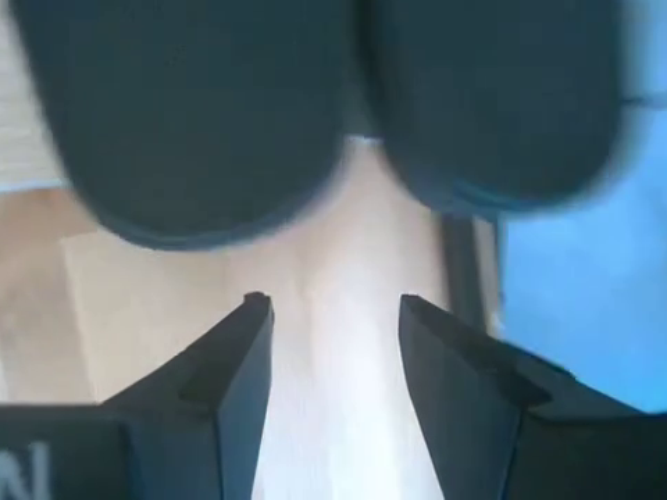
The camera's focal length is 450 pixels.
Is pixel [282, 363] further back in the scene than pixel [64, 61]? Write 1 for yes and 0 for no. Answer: 1
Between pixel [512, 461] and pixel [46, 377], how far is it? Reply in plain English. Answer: It comes to 29.3 cm.
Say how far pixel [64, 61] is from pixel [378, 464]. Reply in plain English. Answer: About 30.8 cm.
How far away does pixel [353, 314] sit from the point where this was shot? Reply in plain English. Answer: About 30.8 cm.
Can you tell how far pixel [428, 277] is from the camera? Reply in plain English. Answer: About 31.7 cm.
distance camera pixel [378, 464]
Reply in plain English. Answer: Approximately 32.1 cm.
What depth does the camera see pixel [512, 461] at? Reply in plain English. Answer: Pixel [512, 461] sits about 6.4 cm away.
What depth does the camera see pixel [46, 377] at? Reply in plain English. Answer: 26.8 cm from the camera.
